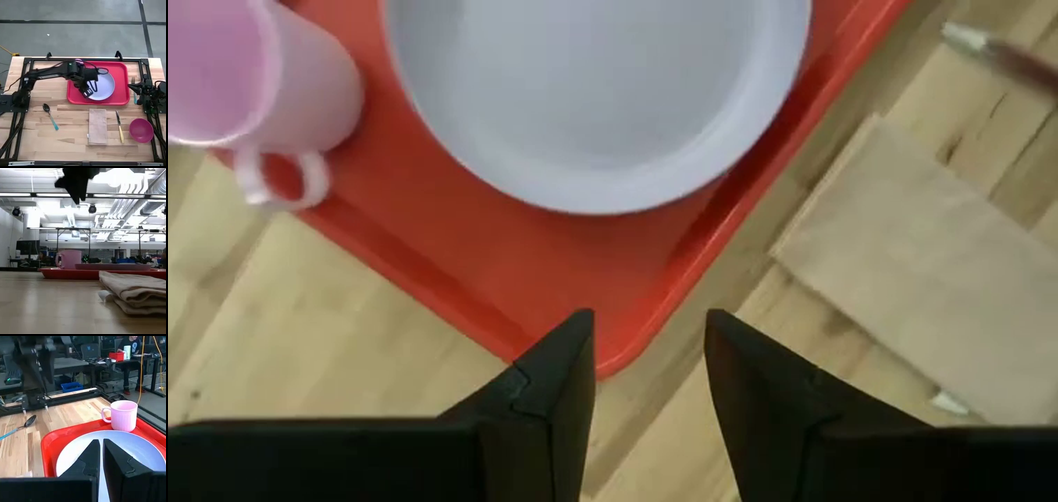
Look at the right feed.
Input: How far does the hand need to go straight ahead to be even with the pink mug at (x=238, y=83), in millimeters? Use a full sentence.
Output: Counting only the direction the gripper points, the pink mug at (x=238, y=83) is ahead of the jaw tips by 159 mm.
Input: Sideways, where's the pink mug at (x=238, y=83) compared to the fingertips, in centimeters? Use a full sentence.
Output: To be in line with the pink mug at (x=238, y=83), the fingertips should slide 21.4 cm left.
